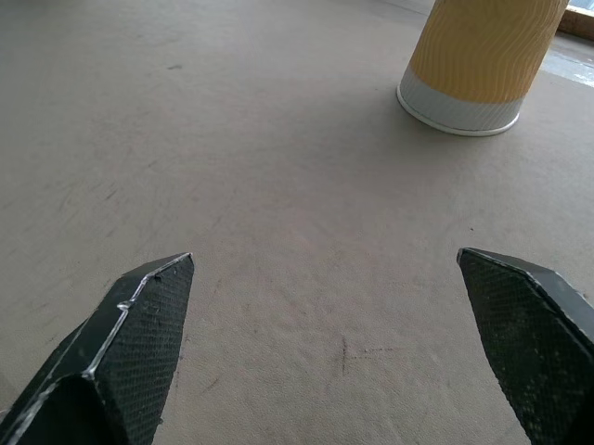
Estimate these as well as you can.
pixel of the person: No person in this image
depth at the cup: 191 millimeters
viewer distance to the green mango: Not visible
